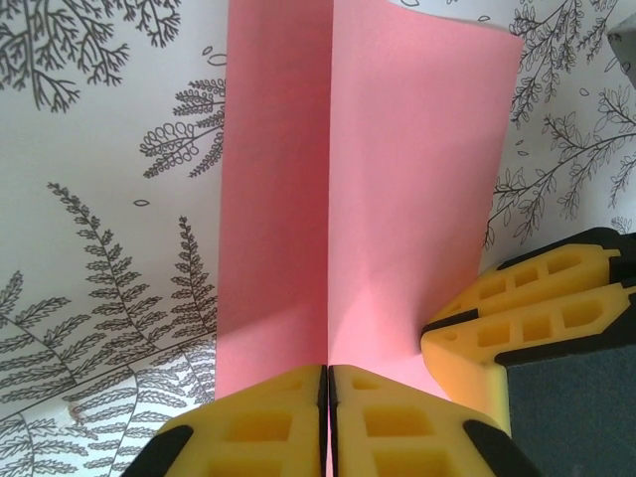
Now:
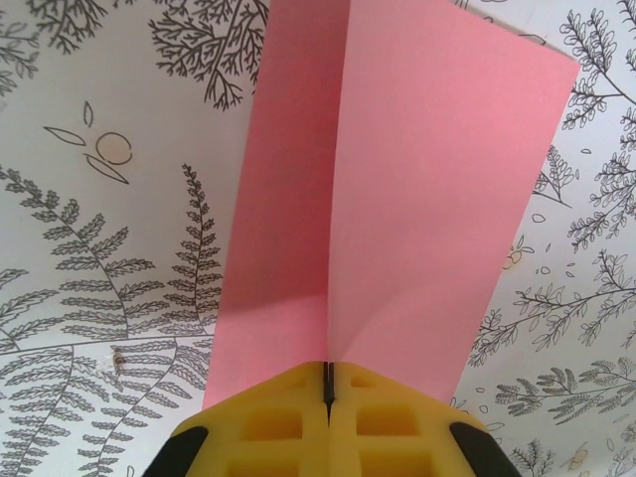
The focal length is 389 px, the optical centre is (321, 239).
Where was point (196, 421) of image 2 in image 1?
on the gripper
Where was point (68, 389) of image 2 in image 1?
[37, 458]
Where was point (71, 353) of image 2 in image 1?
[21, 421]
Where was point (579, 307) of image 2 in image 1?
[547, 183]
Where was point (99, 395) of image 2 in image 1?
[75, 451]
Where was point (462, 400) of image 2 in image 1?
hidden
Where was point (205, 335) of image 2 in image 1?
[158, 351]
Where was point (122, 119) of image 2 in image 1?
out of view
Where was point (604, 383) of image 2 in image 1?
hidden
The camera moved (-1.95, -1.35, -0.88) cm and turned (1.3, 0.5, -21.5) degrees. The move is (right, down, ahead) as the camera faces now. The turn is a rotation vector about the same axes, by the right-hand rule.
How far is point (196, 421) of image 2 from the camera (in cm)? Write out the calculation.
Same point in image 1: it moves with the camera, so can't triangulate
Depth ≈ 6.5 cm
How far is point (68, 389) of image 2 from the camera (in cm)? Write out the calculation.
Same point in image 1: (37, 458)
Lens distortion: small
With the camera's turn undone = (37, 458) rotated by (-1.3, -0.5, 21.5) degrees = (-34, 348)
Parallax in x = -34 - 68 = -102 px
Pixels from centre = -34 - 321 = -355 px
Depth = (focal length * move right - pixels from centre * move ahead) / parallax = (389 * (-1.95) - (-355) * (-0.88)) / (-102) = (-758.55 - 312.4) / (-102) = -1070.95 / (-102) = 10.5 cm
